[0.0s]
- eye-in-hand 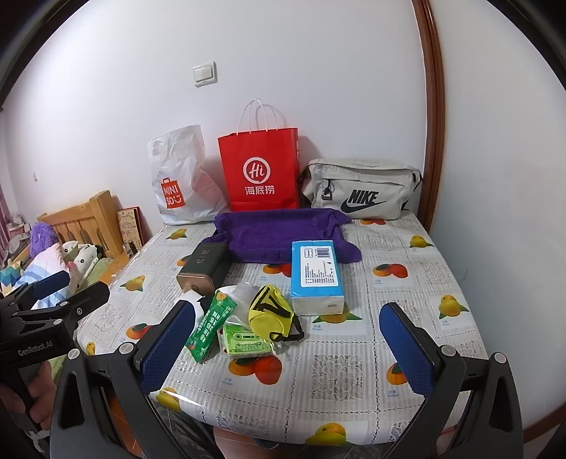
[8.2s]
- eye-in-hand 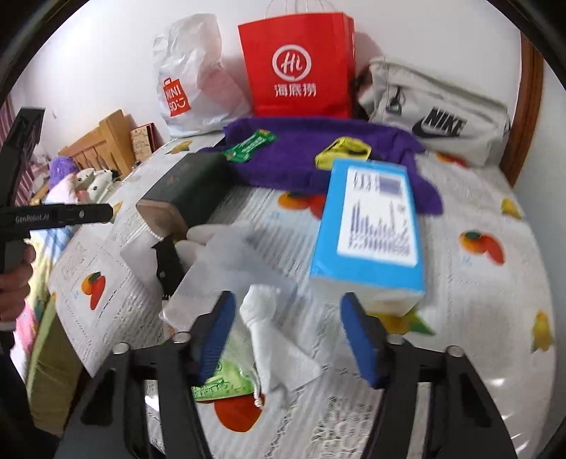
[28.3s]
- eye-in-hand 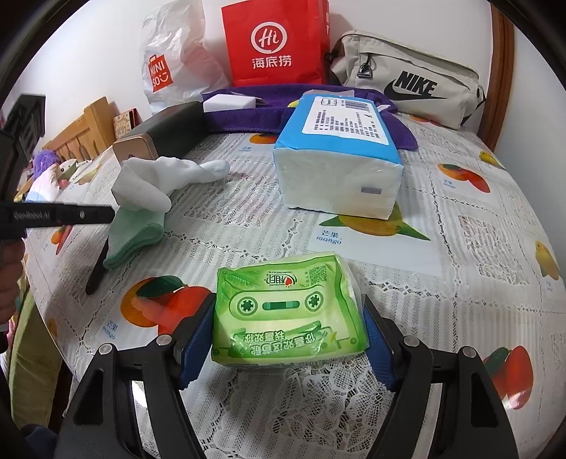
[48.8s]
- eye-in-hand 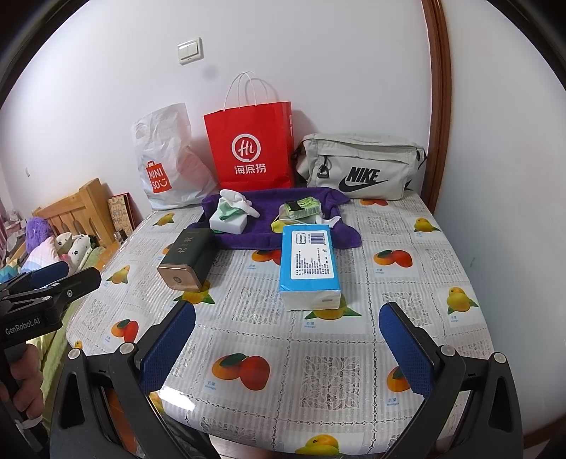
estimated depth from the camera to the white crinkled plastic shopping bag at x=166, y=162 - 52 cm
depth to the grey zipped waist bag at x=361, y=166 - 54 cm
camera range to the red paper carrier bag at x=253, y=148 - 56 cm
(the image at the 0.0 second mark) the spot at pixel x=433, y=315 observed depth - 33 cm
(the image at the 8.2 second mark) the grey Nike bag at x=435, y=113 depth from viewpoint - 29 cm
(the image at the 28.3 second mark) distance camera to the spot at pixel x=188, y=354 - 7 cm
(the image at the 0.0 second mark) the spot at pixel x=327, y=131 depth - 66 cm
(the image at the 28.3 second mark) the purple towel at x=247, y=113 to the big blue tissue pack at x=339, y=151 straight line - 20 cm
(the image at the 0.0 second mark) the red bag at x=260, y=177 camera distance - 65 cm
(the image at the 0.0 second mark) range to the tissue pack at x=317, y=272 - 39 cm
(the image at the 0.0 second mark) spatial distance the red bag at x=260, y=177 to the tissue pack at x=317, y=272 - 39 cm
